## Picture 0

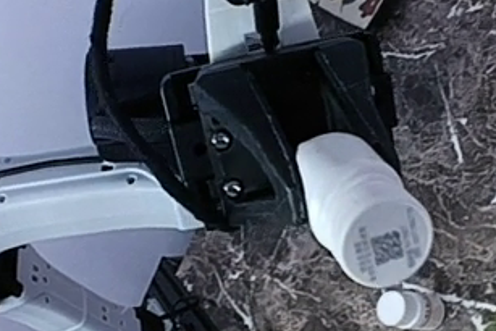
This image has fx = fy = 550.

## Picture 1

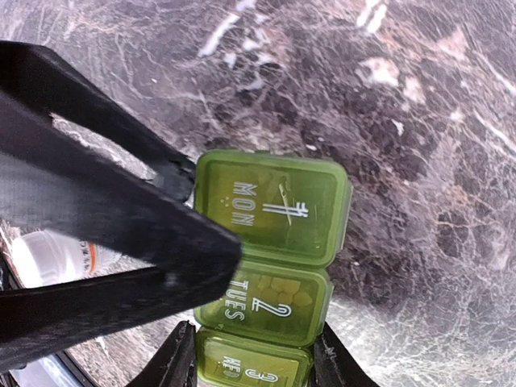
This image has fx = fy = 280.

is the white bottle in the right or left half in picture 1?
left
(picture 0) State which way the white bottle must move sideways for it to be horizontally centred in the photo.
left
